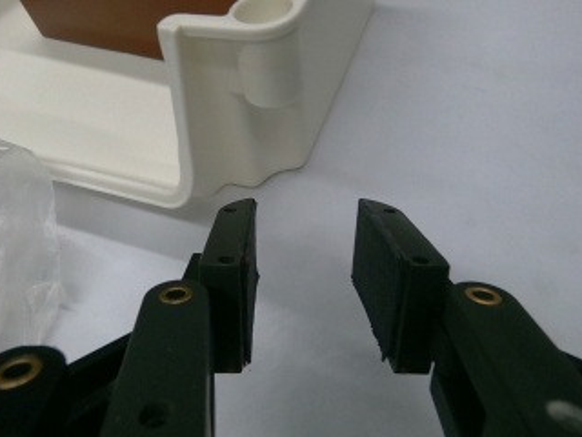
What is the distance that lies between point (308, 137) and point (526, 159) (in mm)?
91

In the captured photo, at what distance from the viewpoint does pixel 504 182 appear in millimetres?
162

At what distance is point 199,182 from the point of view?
0.457ft

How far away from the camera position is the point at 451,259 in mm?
145

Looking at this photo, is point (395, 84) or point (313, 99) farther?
point (395, 84)

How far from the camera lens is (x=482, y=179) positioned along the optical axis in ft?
0.537

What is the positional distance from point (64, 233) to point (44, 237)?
0.020m

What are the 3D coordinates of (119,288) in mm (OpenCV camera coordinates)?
(-66, 27, 149)

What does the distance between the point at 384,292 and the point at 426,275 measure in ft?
0.039

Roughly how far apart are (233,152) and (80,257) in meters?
0.078

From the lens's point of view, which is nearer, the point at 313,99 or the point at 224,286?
the point at 224,286

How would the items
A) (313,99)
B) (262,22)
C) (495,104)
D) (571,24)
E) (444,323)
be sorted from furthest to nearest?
1. (571,24)
2. (495,104)
3. (313,99)
4. (262,22)
5. (444,323)

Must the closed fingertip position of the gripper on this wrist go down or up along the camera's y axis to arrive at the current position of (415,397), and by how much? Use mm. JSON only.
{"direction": "down", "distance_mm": 47}

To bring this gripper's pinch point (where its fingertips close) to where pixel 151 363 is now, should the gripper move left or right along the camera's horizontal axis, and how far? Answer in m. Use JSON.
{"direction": "left", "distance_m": 0.023}

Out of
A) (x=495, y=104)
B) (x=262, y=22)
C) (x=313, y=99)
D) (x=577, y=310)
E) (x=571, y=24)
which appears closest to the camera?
(x=262, y=22)

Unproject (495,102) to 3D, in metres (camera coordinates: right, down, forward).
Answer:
(0.095, -0.054, 0.187)

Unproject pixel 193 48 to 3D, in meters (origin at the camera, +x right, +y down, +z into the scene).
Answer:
(-0.026, -0.046, 0.105)

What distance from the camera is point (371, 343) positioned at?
0.130m

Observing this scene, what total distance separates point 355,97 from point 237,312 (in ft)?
0.495

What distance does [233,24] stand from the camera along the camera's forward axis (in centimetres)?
9.8

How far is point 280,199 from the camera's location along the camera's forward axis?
0.545ft

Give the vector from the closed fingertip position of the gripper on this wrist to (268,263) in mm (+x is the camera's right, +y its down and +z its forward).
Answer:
(-12, 10, 37)

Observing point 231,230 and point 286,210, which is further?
point 286,210

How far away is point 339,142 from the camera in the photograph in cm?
18.2

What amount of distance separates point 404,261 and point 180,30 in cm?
7.9

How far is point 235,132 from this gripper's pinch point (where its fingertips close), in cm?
4.9

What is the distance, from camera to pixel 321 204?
0.163 m
